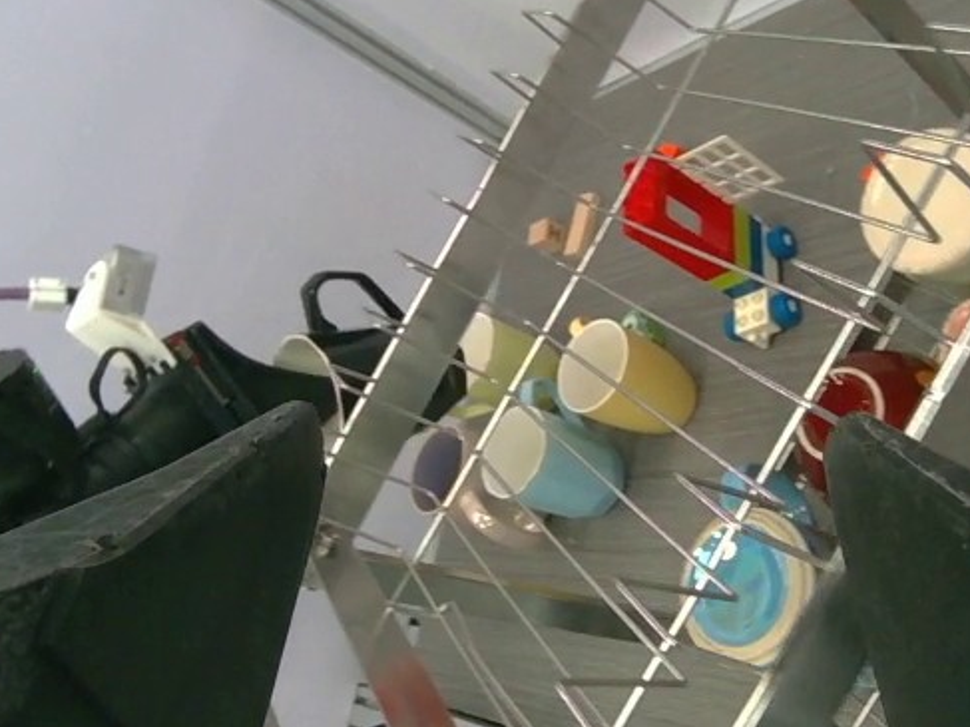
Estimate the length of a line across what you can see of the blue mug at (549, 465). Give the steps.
True span ≈ 12.2 cm
Edge pixels: (500, 416), (598, 515)
Span in pixels = sqrt((598 - 500)^2 + (515 - 416)^2) = 139 px
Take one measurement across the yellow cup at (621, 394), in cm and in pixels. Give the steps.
True span ≈ 7.6 cm
Edge pixels: (606, 424), (650, 341)
Span in pixels = sqrt((650 - 606)^2 + (424 - 341)^2) = 94 px
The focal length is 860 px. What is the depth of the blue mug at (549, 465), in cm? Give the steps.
Depth = focal length * true span / span in pixels = 860 * 12.2 / 139 = 75.5 cm
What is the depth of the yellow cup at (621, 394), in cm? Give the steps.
Depth = focal length * true span / span in pixels = 860 * 7.6 / 94 = 69.5 cm
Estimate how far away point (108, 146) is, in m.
0.854
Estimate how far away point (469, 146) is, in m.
1.168
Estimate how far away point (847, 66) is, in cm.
76.0
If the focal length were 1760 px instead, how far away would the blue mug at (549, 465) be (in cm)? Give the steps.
Depth = focal length * true span / span in pixels = 1760 * 12.2 / 139 = 154.5 cm
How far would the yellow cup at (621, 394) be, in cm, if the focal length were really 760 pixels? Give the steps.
Depth = focal length * true span / span in pixels = 760 * 7.6 / 94 = 61.4 cm
